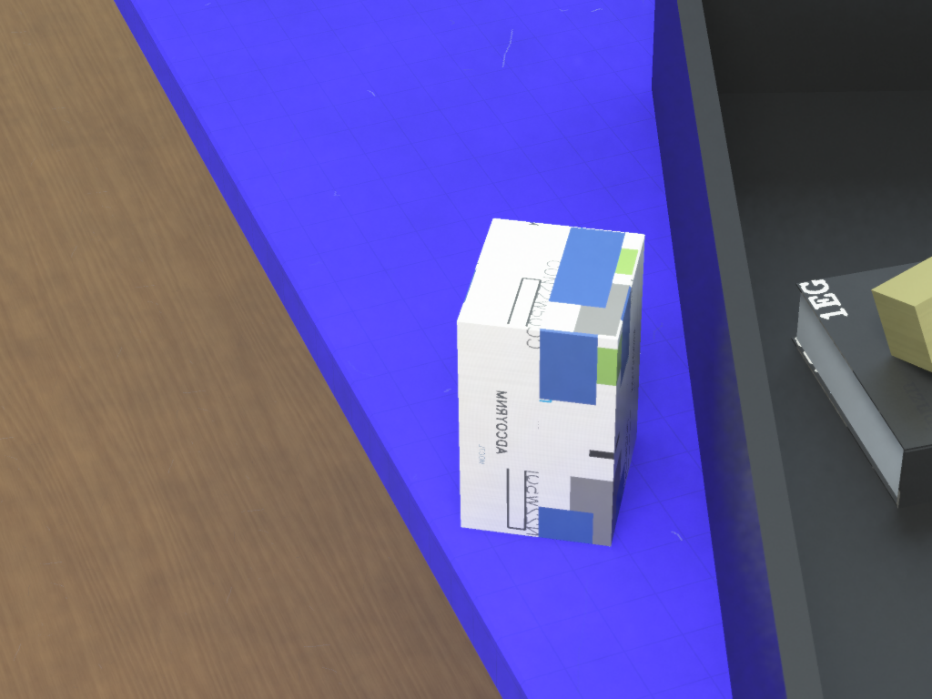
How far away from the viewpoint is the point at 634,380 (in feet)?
3.385

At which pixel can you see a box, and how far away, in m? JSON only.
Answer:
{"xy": [550, 380], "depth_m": 0.964}

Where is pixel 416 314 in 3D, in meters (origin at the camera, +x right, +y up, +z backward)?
(-0.024, 0.017, -1.147)

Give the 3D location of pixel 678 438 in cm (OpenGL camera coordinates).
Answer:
(9.6, -4.0, -107.0)

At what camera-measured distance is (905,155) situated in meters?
1.247

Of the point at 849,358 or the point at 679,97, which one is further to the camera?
the point at 679,97

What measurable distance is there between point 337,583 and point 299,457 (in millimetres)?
191

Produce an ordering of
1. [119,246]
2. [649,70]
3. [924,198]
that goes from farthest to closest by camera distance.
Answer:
[119,246] → [649,70] → [924,198]

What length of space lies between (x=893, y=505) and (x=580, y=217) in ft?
0.853

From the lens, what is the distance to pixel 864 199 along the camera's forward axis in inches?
47.83

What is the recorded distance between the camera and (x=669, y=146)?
47.20 inches

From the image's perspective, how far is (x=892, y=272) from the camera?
3.636 ft

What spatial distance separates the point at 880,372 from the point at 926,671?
15.5cm

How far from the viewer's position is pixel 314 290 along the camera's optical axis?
45.79 inches

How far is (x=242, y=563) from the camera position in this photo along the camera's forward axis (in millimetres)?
2258

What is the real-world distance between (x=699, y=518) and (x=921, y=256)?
22.7 centimetres

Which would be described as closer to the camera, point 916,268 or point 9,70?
point 916,268

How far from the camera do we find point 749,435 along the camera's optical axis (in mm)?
883
